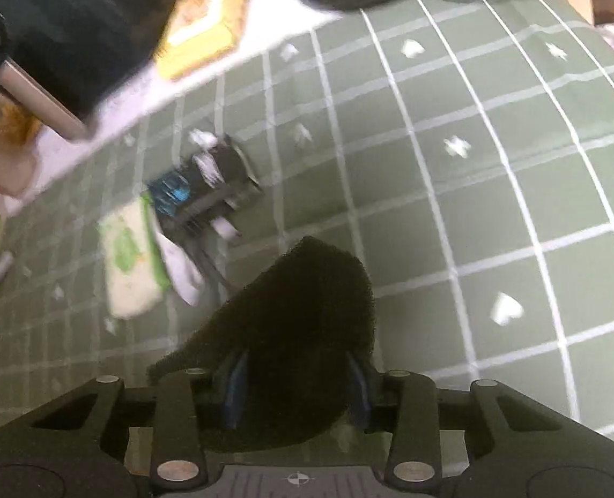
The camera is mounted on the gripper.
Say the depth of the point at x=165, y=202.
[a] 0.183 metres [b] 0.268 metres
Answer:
b
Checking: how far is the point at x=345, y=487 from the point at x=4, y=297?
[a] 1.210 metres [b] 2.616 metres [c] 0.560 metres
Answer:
c
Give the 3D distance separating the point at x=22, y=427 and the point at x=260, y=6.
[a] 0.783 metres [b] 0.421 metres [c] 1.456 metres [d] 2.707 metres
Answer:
b
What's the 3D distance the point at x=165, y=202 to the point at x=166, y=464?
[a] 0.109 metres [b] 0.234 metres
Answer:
b
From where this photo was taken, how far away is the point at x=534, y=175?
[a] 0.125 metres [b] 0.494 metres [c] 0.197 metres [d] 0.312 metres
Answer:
c
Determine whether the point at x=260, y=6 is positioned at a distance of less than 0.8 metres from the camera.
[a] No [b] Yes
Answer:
b
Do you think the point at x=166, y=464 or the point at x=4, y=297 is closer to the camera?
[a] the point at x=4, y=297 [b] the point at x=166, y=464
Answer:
b
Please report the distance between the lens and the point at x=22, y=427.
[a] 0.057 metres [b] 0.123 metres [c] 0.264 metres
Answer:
a
